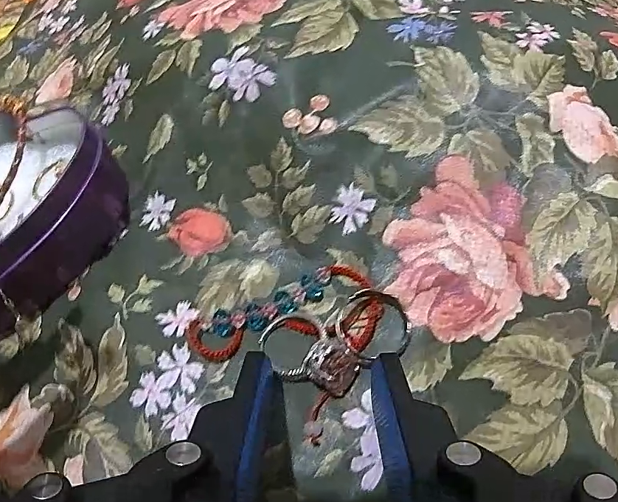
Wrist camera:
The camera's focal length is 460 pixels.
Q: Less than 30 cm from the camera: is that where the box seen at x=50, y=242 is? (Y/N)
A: Y
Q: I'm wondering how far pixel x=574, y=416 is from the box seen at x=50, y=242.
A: 16.4 cm
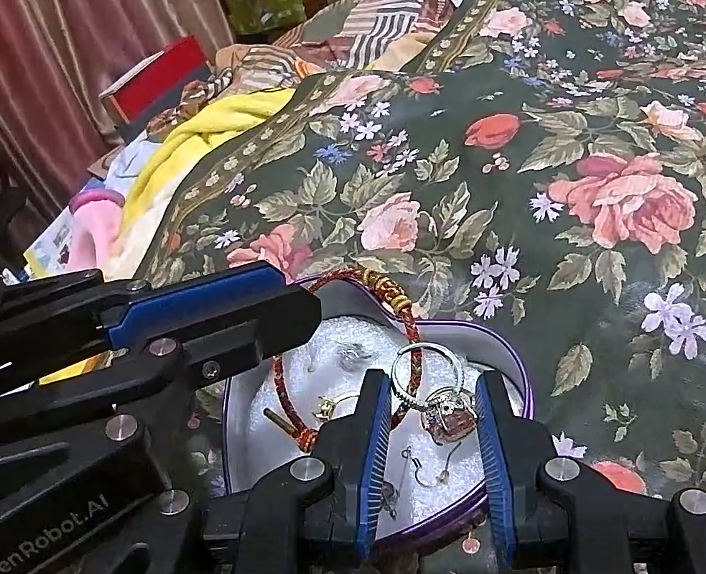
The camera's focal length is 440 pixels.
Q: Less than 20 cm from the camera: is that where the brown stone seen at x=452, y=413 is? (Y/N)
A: Y
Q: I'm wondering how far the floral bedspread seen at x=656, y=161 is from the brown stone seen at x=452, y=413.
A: 14.5 cm
